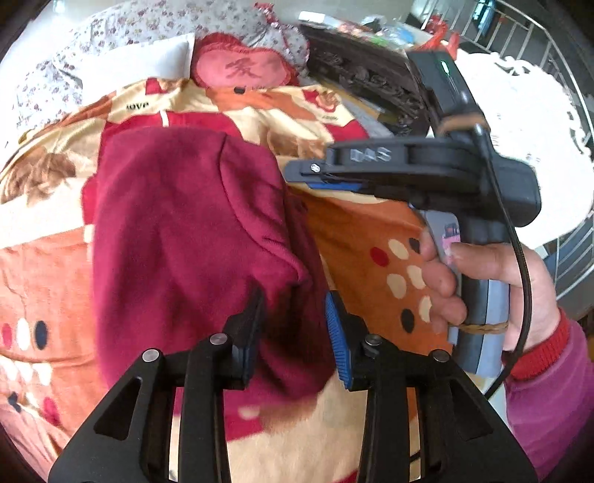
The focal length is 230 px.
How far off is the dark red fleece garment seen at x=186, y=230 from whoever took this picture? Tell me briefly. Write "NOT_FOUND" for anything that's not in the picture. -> Roughly 151 millimetres.
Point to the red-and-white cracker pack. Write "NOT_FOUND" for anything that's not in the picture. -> NOT_FOUND
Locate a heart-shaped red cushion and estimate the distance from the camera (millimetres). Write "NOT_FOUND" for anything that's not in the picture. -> x=241, y=71, 607 millimetres
